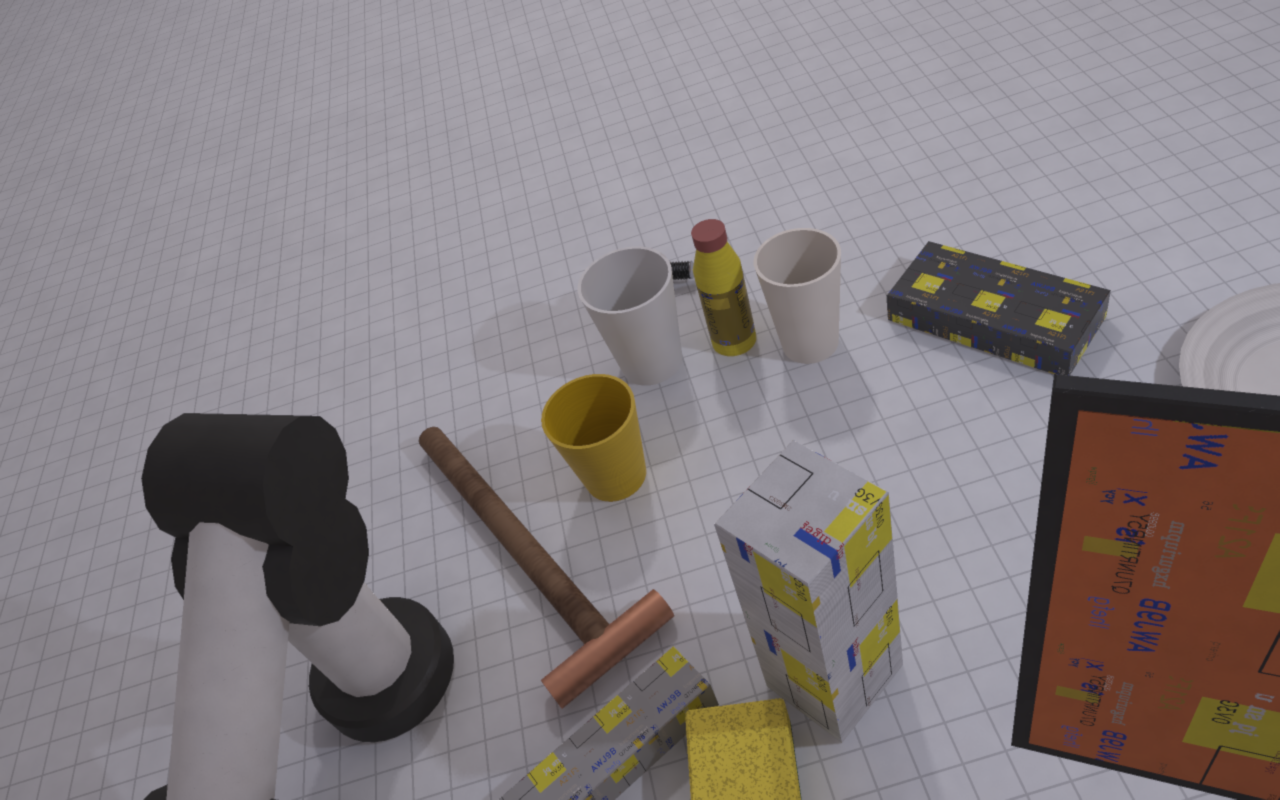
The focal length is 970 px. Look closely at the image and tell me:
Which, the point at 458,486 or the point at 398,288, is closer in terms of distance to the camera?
the point at 458,486

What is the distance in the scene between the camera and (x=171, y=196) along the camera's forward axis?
4.593 ft

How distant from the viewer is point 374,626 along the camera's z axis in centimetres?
71.0

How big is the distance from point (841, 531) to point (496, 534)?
0.388m

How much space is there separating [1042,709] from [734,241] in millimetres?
642

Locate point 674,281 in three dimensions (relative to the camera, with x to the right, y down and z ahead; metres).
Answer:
(0.036, -0.125, 1.021)

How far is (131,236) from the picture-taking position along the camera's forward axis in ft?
4.438

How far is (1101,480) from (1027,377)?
515 mm

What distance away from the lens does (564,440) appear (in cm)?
83.8

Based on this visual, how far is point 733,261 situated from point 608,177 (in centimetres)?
36.7

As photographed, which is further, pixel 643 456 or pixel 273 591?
pixel 643 456

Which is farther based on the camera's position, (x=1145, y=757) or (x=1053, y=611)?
(x=1145, y=757)

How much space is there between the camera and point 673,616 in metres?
0.754

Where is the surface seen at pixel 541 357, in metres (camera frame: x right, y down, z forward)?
(-0.101, -0.044, 0.994)

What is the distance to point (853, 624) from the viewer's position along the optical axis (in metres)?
0.585

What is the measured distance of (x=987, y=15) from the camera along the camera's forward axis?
1.205 m

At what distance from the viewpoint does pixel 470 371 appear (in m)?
1.006

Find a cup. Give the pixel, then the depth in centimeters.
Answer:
(642, 326), 86.1 centimeters
